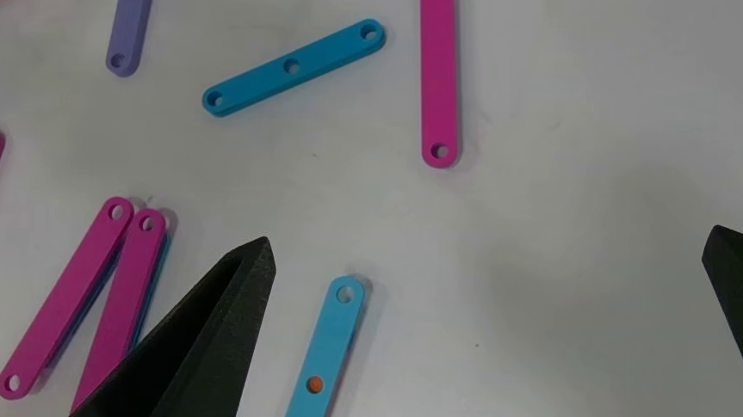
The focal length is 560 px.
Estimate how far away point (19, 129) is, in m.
0.36
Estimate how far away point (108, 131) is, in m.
0.35
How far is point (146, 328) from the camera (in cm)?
32.2
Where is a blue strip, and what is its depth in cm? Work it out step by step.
Location: (356, 40)
Endpoints: (205, 108), (383, 29)
Apparent size = √((383 − 205)² + (108 − 29)²) = 195 px
Actual size ≈ 11.8 cm
Distance = focal length × actual size ÷ apparent size = 560 × 11.8 ÷ 195 = 33.9 cm
